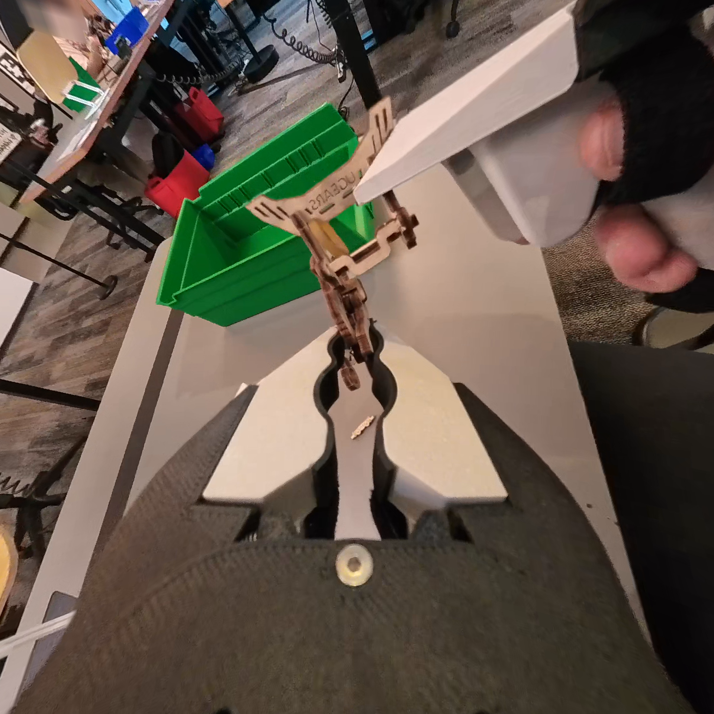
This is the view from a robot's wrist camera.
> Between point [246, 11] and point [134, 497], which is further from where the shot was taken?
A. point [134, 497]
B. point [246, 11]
B
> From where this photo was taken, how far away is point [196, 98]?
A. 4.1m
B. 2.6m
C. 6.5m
B
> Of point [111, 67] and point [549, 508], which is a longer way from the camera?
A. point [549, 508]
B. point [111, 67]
B
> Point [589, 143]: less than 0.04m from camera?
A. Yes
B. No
B
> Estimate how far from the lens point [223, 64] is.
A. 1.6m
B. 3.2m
B
